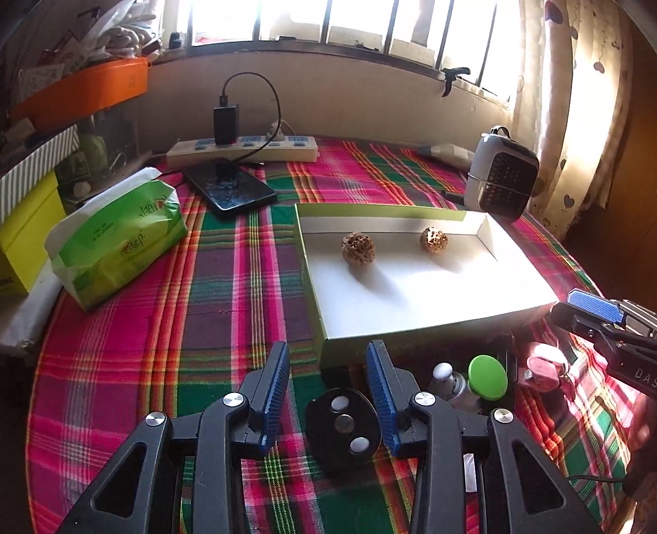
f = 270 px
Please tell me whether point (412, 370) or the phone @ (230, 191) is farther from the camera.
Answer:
the phone @ (230, 191)
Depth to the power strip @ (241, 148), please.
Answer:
around 0.380 meters
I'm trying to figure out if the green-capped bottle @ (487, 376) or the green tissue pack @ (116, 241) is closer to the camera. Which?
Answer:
the green-capped bottle
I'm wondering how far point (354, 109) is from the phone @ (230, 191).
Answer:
around 0.384 meters
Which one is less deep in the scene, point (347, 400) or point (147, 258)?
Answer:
point (347, 400)
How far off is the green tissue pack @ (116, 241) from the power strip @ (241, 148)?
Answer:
around 0.267 meters
